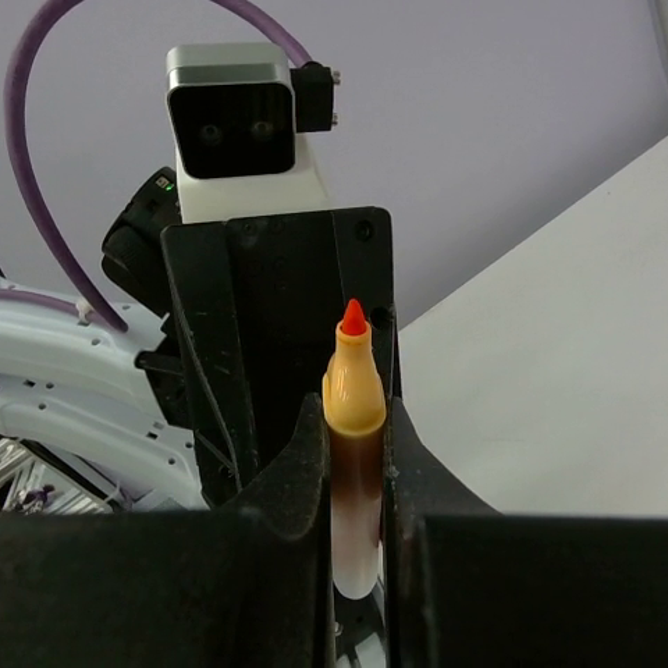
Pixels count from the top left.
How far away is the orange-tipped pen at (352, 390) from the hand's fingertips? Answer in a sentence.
The separation between the fingertips and the orange-tipped pen at (352, 390) measures 0.038 m.
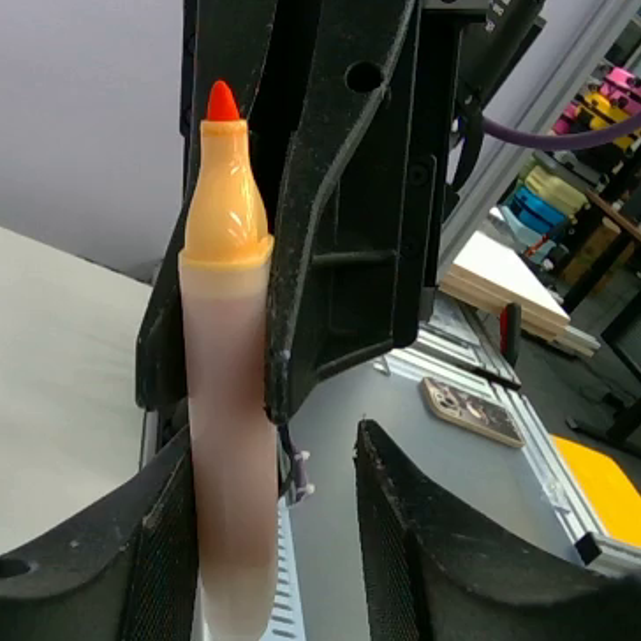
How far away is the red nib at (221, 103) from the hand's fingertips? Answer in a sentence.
The separation between the fingertips and the red nib at (221, 103) measures 0.071 m.
